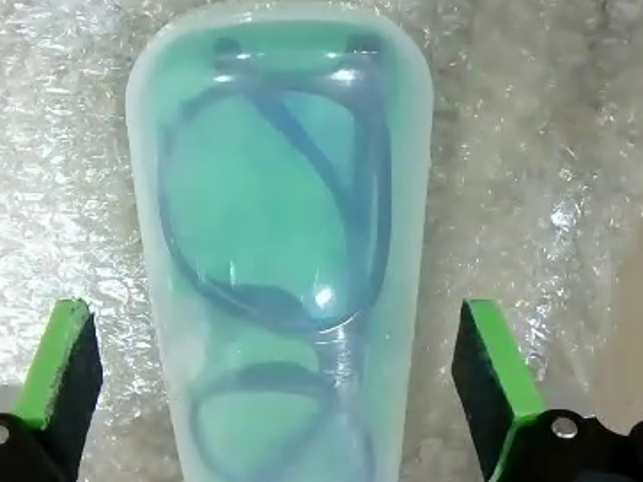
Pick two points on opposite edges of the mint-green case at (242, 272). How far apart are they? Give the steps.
Physical size ≈ 6.4 cm
Endpoints: (146, 272), (418, 272)
Apparent size = 418 - 146 = 272 px
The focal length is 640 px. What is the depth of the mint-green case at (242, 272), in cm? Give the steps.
Distance from the camera = focal length * physical size / apparent size = 640 * 6.4 / 272 = 15.1 cm
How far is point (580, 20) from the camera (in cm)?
14.5
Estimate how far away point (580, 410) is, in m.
0.098
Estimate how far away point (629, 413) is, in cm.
15.2
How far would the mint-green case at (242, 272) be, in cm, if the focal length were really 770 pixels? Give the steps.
Distance from the camera = focal length * physical size / apparent size = 770 * 6.4 / 272 = 18.1 cm
